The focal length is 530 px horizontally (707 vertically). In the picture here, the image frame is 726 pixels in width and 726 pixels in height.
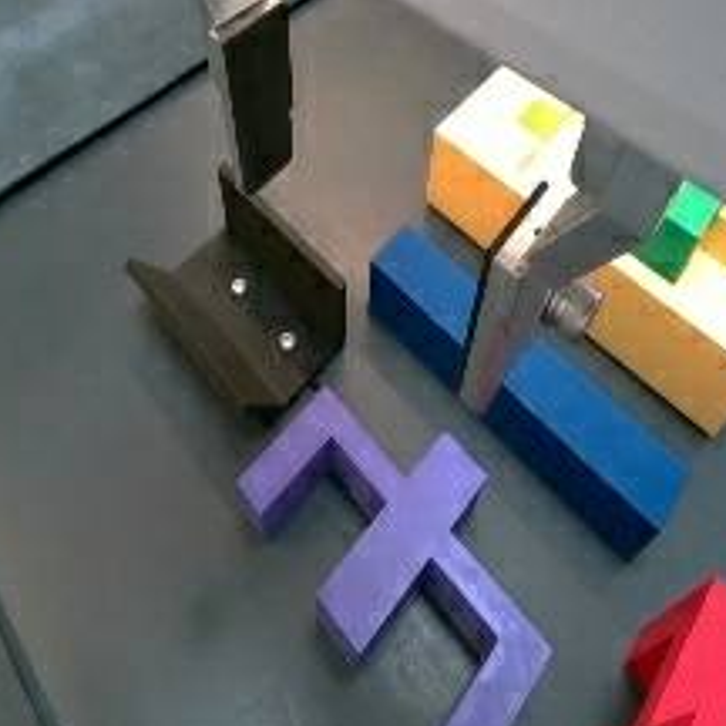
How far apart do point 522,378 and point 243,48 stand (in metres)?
0.217

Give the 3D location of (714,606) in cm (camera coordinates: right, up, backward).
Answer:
(14.8, -7.8, -22.8)

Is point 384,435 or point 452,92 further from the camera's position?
point 452,92

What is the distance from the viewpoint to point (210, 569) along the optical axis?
28.8 centimetres

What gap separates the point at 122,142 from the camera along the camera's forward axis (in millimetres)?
438

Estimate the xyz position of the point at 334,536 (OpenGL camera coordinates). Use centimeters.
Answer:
(-1.7, -7.5, -30.1)

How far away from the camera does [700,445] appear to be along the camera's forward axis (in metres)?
0.340

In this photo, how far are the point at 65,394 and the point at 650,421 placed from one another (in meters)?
0.379

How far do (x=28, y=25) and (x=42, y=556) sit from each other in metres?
0.412

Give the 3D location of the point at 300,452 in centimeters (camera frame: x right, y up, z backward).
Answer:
(-3.5, -3.7, -28.8)

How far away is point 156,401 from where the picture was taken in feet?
1.088

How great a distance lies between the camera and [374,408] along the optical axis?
339 millimetres

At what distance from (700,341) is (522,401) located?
10.8 cm

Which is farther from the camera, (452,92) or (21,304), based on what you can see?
(452,92)

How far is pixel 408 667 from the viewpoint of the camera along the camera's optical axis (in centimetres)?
27.3

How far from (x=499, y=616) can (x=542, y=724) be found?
1.99 inches

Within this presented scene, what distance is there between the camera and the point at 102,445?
1.036 ft

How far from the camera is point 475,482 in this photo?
11.31 inches

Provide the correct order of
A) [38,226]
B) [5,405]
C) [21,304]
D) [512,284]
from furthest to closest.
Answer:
[38,226], [21,304], [5,405], [512,284]

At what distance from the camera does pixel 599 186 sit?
0.313ft

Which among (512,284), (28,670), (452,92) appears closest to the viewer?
(512,284)

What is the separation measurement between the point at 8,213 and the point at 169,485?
0.235m

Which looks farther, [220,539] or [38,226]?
[38,226]
